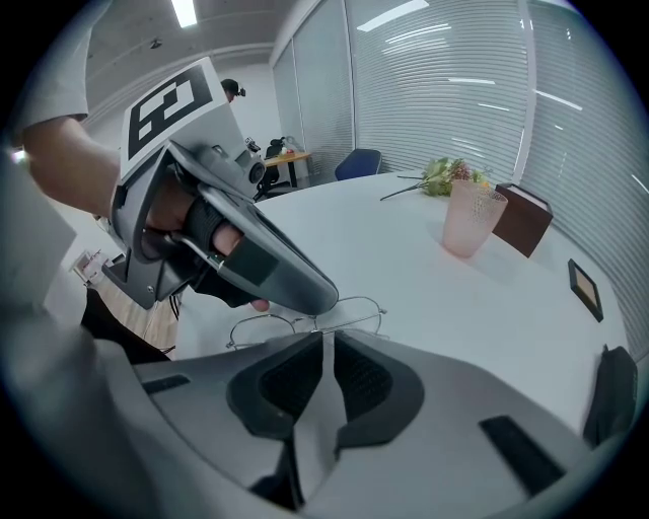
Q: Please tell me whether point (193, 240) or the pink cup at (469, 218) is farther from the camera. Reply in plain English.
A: Between point (193, 240) and the pink cup at (469, 218), the one lying at greater depth is the pink cup at (469, 218).
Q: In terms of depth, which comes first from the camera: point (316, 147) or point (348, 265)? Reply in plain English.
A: Of point (316, 147) and point (348, 265), nearest the camera position is point (348, 265).
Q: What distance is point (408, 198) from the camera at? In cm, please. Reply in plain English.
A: Along the camera's viewing axis, point (408, 198) is 37 cm out.
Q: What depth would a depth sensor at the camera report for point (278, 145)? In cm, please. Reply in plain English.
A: The distance from the camera to point (278, 145) is 226 cm.
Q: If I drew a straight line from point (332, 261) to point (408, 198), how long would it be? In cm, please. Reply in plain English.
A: The 3D distance between point (332, 261) and point (408, 198) comes to 31 cm.
